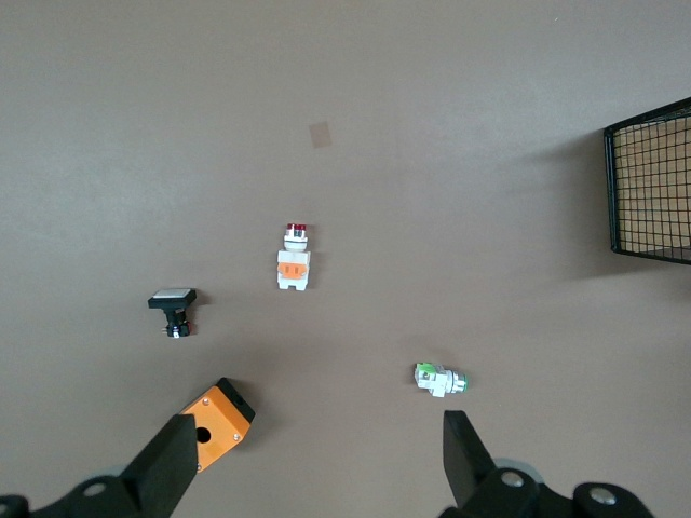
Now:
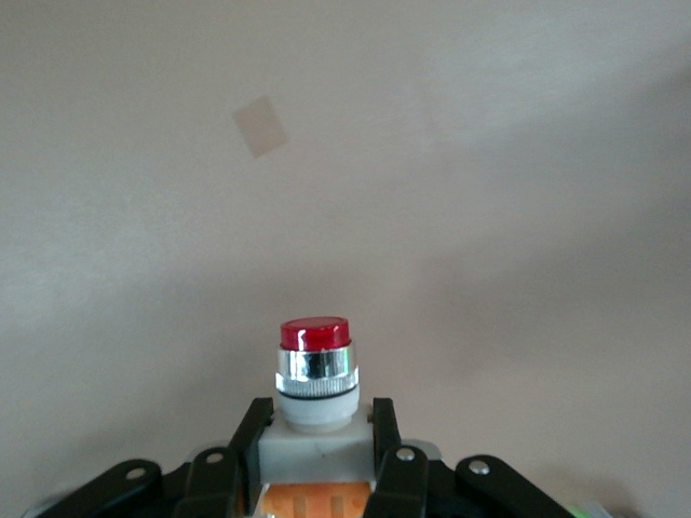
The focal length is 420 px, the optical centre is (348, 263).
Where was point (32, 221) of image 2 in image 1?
[204, 151]
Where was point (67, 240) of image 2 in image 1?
[217, 164]
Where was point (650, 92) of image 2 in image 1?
[501, 163]
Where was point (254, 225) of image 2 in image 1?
[306, 179]
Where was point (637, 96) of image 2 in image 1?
[495, 164]
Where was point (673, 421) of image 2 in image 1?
[483, 326]
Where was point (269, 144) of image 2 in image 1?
[322, 143]
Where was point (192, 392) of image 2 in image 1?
[254, 252]
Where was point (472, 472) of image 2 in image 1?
on the gripper
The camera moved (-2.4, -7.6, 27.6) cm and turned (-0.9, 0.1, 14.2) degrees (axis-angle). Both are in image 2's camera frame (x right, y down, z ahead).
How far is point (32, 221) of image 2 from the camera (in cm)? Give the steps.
In image 1: (204, 151)
Lens distortion: small
Without the rotation = (204, 151) rotated by (0.9, -0.1, -14.2) degrees = (179, 183)
Shift in x = 179 - 32 = 147 px
Pixels from centre = 179 - 348 = -169 px
Depth = (focal length · move right - pixels from centre · move ahead) / shift = (420 · (-2.4) - (-169) · 27.6) / 147 = (-1008 - (-4664.4)) / 147 = 3656.4 / 147 = 24.9 cm
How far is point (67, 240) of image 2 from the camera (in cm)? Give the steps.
In image 1: (217, 164)
Lens distortion: small
Without the rotation = (217, 164) rotated by (0.9, -0.1, -14.2) degrees = (195, 192)
Shift in x = 195 - 67 = 128 px
Pixels from centre = 195 - 348 = -153 px
Depth = (focal length · move right - pixels from centre · move ahead) / shift = (420 · (-2.4) - (-153) · 27.6) / 128 = (-1008 - (-4222.8)) / 128 = 3214.8 / 128 = 25.1 cm
